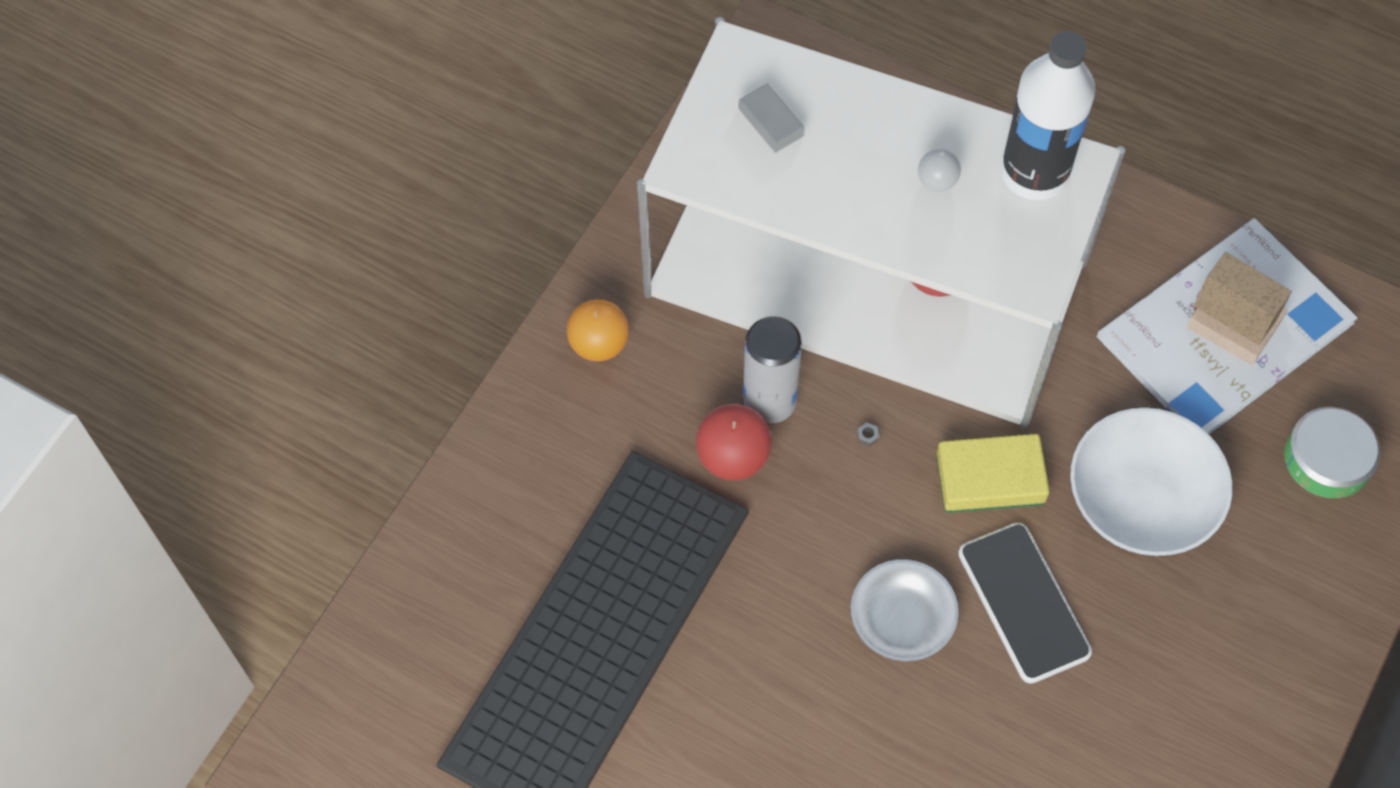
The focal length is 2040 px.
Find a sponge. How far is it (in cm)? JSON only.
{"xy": [992, 473], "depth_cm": 195.5}
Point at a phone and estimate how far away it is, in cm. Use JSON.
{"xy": [1025, 602], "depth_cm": 192.0}
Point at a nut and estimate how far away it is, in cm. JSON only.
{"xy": [868, 429], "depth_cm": 200.3}
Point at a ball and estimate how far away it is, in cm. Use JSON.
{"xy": [939, 170], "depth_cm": 184.5}
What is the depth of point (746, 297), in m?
2.062
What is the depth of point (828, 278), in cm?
207.1
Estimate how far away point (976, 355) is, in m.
2.032
